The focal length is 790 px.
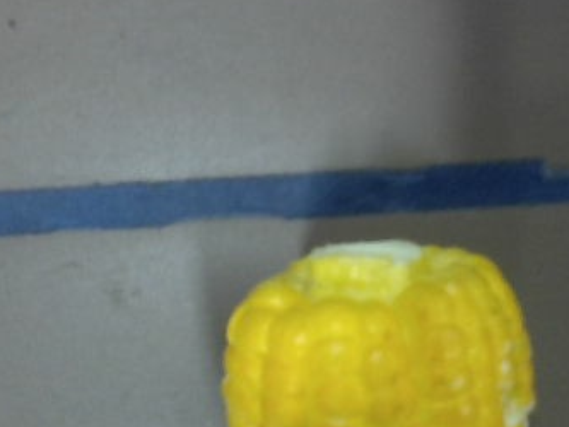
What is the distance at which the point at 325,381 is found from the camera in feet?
0.395

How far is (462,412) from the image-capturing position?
0.401 feet

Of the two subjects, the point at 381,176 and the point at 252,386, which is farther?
the point at 381,176

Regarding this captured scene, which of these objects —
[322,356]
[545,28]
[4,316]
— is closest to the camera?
[322,356]

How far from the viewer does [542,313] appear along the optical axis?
0.649ft

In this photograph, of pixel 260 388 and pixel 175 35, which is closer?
pixel 260 388

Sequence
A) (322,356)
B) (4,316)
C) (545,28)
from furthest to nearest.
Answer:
(4,316)
(545,28)
(322,356)

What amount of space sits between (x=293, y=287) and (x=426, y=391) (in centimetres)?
2.8

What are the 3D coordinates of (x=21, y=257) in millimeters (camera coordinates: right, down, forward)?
(-67, 11, 203)

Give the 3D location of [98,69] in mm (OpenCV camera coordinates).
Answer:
(-44, -34, 195)

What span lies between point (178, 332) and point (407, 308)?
0.095 m

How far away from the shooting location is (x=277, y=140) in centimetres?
19.5

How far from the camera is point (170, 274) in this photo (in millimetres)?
202

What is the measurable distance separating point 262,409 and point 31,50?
113 mm

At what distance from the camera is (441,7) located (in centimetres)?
18.7

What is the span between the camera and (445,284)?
12.8 cm

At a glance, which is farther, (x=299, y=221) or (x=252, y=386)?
(x=299, y=221)

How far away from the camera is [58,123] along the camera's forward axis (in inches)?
7.77

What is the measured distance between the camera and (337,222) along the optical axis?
7.74 inches

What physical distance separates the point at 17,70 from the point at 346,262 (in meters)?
0.105

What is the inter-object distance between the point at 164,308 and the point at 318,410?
0.091 metres

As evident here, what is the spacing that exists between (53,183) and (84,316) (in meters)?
0.035

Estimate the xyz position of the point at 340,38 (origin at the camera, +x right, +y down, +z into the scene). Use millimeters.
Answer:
(13, -41, 190)
